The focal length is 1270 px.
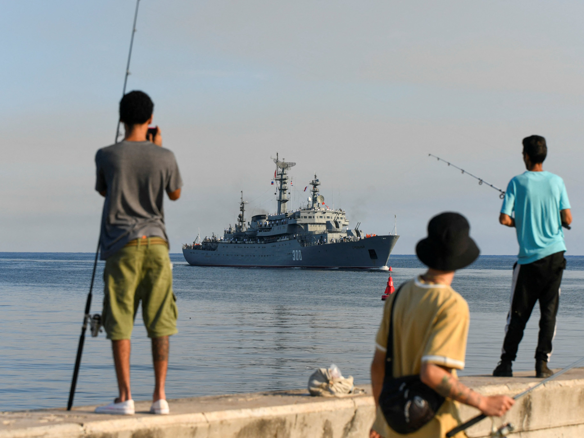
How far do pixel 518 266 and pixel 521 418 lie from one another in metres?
1.51

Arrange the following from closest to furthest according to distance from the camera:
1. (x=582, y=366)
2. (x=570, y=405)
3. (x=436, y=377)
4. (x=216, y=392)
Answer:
1. (x=436, y=377)
2. (x=570, y=405)
3. (x=582, y=366)
4. (x=216, y=392)

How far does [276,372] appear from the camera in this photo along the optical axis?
20.6 m

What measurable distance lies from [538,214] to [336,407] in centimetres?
236

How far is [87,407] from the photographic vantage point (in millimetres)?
7155

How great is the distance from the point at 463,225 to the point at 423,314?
12.4 inches

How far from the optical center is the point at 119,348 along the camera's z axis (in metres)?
6.64

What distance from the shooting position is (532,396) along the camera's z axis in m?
7.91

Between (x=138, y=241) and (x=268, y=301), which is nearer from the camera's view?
(x=138, y=241)

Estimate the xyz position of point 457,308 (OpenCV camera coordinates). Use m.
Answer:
(0.51, 0.27, 3.89)

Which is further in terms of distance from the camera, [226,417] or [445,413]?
[226,417]

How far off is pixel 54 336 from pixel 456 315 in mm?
26981

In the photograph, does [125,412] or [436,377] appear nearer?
[436,377]

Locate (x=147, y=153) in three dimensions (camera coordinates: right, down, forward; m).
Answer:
(-0.76, -0.34, 6.68)

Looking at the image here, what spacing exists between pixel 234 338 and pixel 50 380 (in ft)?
37.8

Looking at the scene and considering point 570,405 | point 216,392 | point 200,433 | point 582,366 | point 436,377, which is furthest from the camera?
point 216,392

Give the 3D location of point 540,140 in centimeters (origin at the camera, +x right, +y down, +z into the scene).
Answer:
(175, -55, 896)

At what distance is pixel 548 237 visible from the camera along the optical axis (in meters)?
8.77

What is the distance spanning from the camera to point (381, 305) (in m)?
52.7

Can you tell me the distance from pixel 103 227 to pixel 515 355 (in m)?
3.81

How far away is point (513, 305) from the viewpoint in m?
9.06

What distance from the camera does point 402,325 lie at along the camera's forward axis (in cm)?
413

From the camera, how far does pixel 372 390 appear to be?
4452mm
